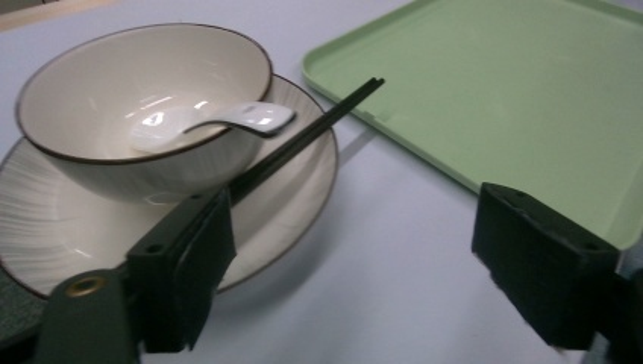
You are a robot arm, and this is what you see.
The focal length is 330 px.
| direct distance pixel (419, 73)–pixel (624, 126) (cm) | 17.0 |
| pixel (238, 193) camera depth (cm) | 16.3 |
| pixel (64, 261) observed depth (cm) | 16.5 |
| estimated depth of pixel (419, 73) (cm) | 29.9 |
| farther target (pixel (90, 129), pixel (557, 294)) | pixel (90, 129) |
